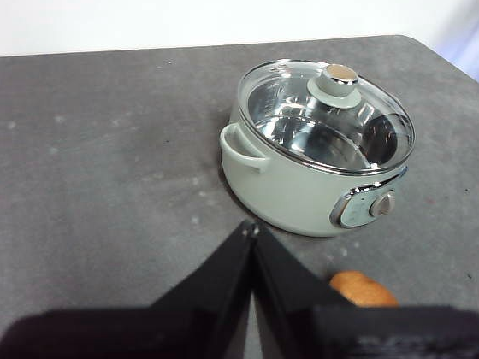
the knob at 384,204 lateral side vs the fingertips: Right
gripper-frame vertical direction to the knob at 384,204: Down
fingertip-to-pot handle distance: 308 millimetres
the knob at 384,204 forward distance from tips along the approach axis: 301 millimetres
